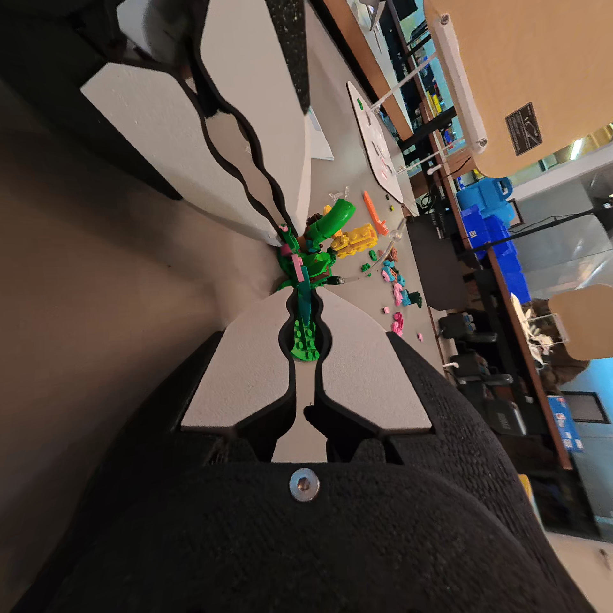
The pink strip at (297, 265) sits 14.1 centimetres from the camera.
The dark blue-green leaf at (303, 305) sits 13.7 centimetres from the camera.
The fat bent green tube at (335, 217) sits 18.6 centimetres from the camera.
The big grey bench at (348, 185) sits 35.6 centimetres from the camera.
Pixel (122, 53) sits 8.4 centimetres from the camera.
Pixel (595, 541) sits 249.6 centimetres from the camera.
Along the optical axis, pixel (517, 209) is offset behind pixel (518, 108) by 184.3 centimetres.
